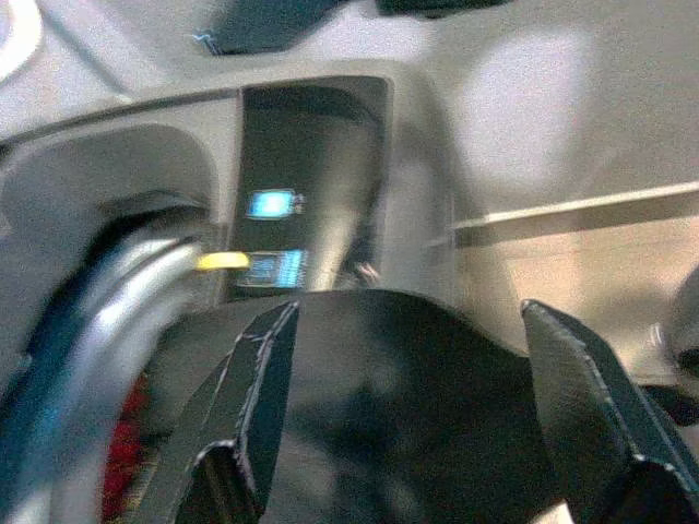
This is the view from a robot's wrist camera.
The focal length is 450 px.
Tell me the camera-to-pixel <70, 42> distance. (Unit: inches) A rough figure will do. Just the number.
19
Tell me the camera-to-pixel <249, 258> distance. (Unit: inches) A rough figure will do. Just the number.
11
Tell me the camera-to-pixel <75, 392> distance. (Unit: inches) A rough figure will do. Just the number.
15
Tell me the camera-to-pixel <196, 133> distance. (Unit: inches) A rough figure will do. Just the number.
11
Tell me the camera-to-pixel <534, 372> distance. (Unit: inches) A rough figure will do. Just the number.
4
